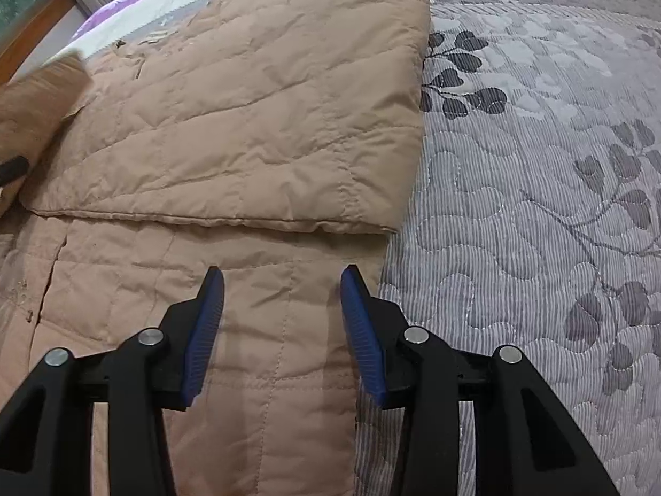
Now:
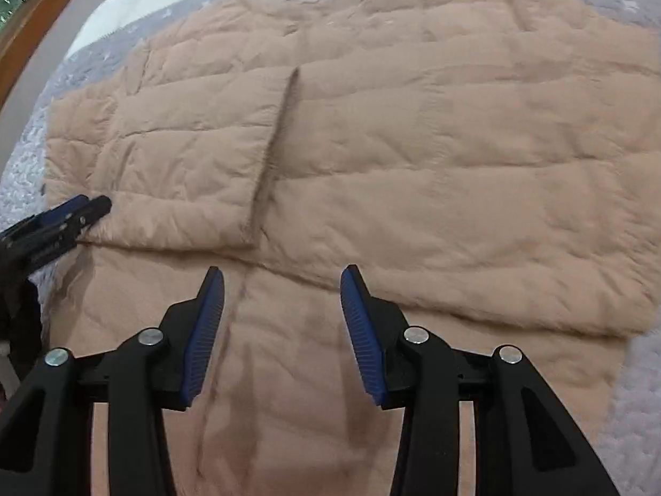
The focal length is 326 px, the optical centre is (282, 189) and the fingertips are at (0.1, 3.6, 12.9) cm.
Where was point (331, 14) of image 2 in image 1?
[162, 47]
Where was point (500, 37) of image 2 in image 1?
[253, 26]
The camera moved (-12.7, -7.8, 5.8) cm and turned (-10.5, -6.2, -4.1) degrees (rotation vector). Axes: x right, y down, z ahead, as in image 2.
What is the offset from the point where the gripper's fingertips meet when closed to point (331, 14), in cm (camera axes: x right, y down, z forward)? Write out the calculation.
Same point in image 1: (162, 47)
Lens distortion: too large to triangulate
Depth by eye: about 24.0 cm
Right of the camera: about 4.1 cm
Down from the camera: about -14.5 cm
Offset = (right, down, depth) - fingertips = (4.1, -14.5, 24.0) - (0.1, 3.6, 12.9) = (4.0, -18.1, 11.1) cm
Would the fingertips close on that exact spot? no
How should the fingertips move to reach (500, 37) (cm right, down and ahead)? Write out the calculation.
Same point in image 1: (253, 26)
Lens distortion: too large to triangulate
Depth by eye: about 15.8 cm
Right of the camera: about 14.1 cm
Down from the camera: about -9.8 cm
Offset = (right, down, depth) - fingertips = (14.1, -9.8, 15.8) - (0.1, 3.6, 12.9) = (14.0, -13.4, 2.9) cm
Would the fingertips close on that exact spot? no
